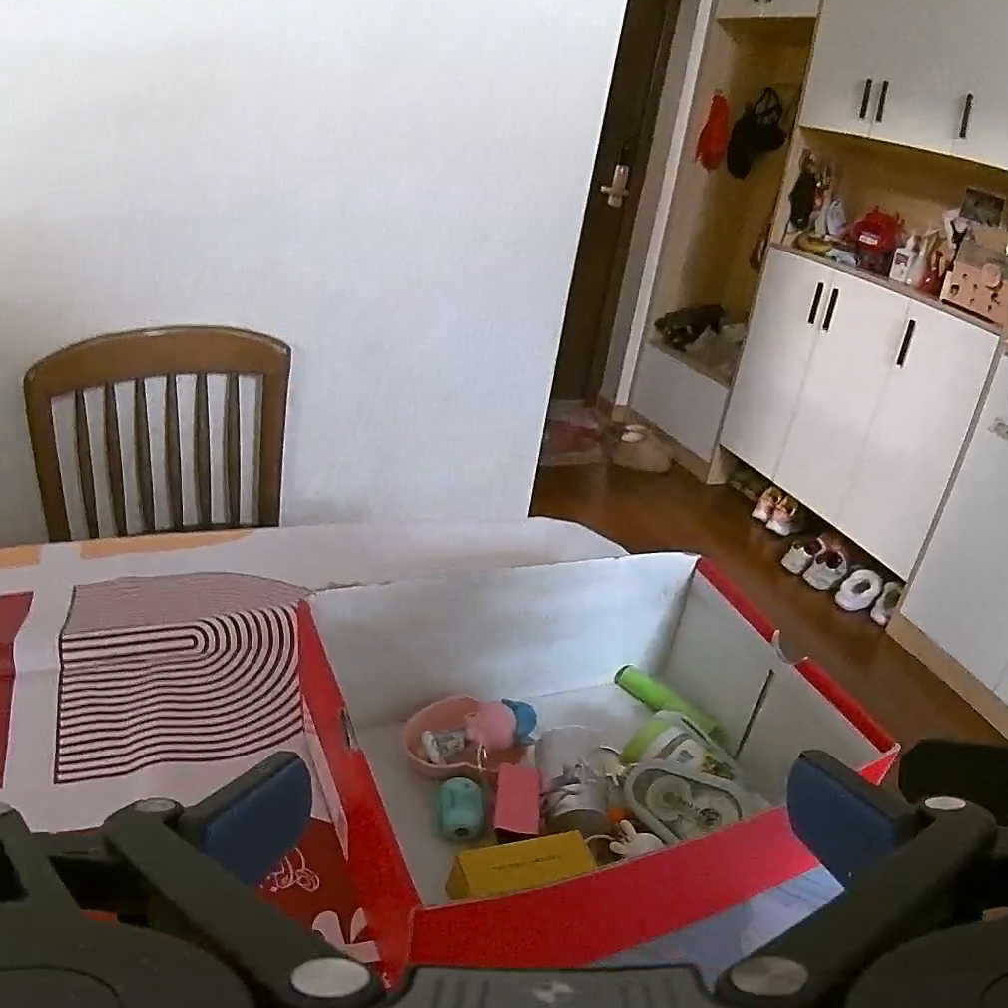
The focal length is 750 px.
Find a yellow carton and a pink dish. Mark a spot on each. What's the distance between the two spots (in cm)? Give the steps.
Yellow carton: at (525, 863), depth ≈ 36.5 cm
Pink dish: at (445, 734), depth ≈ 44.1 cm
Offset across the image ≈ 7.3 cm
Depth offset = 44.1 - 36.5 = 7.6 cm
Straight-line distance = √(offset across the image² + depth offset²) = √(7.3² + 7.6²) = 10.5 cm
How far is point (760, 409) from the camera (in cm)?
254.5
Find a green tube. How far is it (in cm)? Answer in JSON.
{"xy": [665, 694], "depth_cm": 52.4}
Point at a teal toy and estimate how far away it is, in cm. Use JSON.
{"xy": [460, 808], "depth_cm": 40.2}
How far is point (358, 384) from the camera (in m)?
1.26
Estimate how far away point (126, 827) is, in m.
0.08
